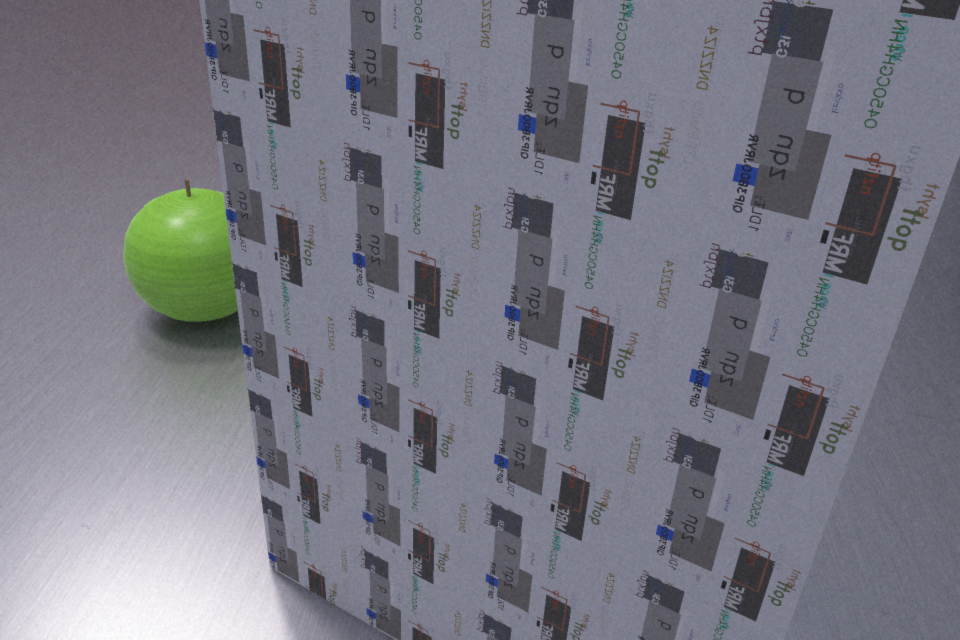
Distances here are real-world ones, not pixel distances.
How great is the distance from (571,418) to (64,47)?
104.4 cm

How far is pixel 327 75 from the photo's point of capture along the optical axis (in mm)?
216

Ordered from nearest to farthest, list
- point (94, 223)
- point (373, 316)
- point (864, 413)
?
point (864, 413) → point (373, 316) → point (94, 223)

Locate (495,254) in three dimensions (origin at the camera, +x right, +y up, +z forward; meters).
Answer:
(0.004, 0.017, 0.212)

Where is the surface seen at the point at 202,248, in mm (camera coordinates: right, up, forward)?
(-154, 40, 460)

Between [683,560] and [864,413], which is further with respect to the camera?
[683,560]

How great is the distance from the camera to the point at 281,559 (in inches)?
13.25

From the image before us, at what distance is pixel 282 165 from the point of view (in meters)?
0.239

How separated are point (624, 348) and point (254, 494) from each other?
0.238 m

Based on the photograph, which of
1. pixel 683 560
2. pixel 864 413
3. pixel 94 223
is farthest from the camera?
pixel 94 223

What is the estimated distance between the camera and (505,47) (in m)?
0.185

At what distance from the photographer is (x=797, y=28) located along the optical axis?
0.500ft

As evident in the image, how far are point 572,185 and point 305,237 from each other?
0.092m

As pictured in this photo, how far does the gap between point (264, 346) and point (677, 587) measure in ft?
0.499

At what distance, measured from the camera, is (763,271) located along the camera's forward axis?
176 millimetres

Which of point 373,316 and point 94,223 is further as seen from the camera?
point 94,223

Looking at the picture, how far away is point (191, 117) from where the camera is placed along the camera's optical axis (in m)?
0.829

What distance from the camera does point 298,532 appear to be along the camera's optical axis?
321 millimetres

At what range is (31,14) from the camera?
1179 millimetres

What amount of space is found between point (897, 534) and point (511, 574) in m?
0.215

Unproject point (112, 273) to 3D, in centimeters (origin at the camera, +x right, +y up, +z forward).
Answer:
(-24.5, 3.1, 55.1)

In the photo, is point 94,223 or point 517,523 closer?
point 517,523

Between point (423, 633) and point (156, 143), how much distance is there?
60.3 centimetres
